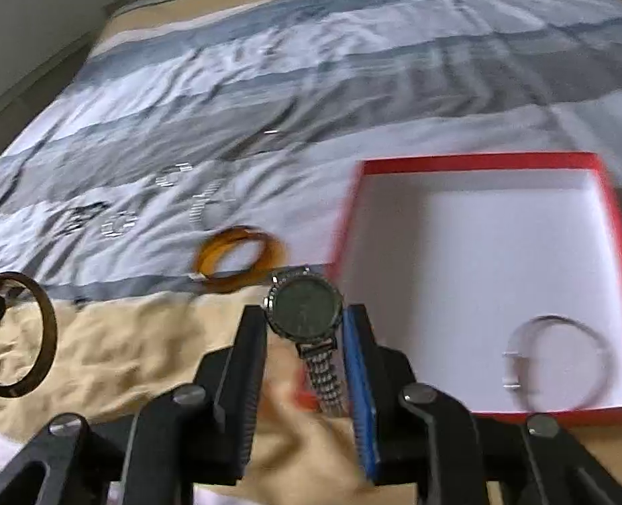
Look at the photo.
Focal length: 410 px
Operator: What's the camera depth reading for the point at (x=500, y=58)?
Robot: 19.1 inches
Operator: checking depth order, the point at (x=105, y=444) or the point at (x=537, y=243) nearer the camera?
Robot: The point at (x=105, y=444)
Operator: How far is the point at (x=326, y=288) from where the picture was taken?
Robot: 4.9 inches
